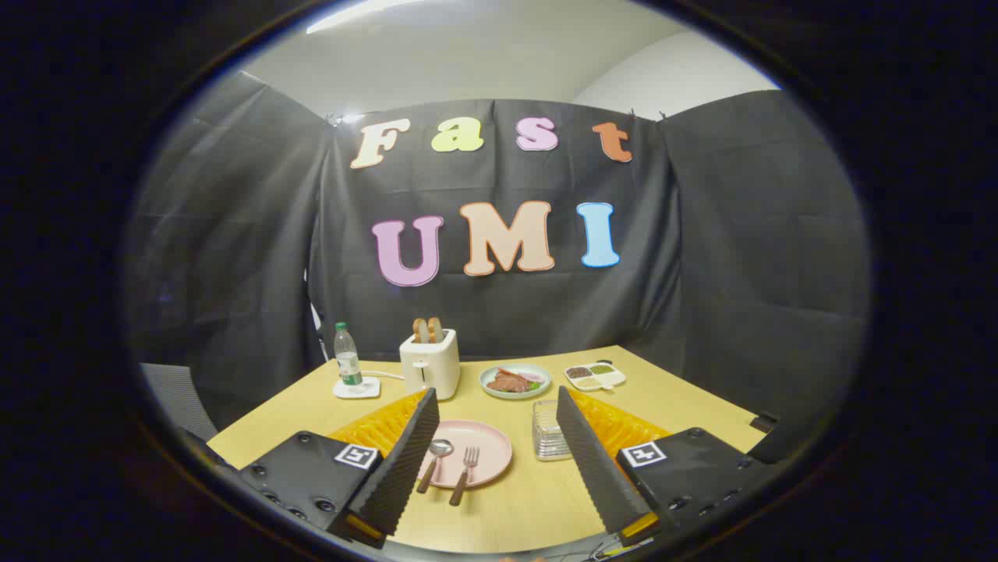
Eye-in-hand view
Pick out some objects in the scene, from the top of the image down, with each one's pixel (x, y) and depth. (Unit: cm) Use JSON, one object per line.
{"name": "colourful foam letter", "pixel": [462, 133], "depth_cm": 91.7}
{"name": "colourful foam letter", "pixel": [536, 133], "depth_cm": 93.9}
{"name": "colourful foam letter", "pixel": [375, 136], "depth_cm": 88.8}
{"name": "colourful foam letter", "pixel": [611, 137], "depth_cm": 95.2}
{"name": "colourful foam letter", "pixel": [527, 232], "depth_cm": 98.0}
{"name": "colourful foam letter", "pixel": [387, 233], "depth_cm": 94.3}
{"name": "colourful foam letter", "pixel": [599, 253], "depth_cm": 99.9}
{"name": "green-capped plastic bottle", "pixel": [345, 348], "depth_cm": 57.0}
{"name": "white toaster", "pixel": [436, 365], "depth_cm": 57.9}
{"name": "white divided sauce dish", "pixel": [532, 372], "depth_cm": 74.2}
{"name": "plate with steak", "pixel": [509, 381], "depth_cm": 64.0}
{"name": "white divided sauce dish", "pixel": [606, 381], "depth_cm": 62.3}
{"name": "white square coaster", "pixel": [369, 386], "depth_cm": 63.8}
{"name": "pink plate", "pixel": [495, 447], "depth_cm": 39.0}
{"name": "spoon", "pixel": [440, 447], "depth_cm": 38.3}

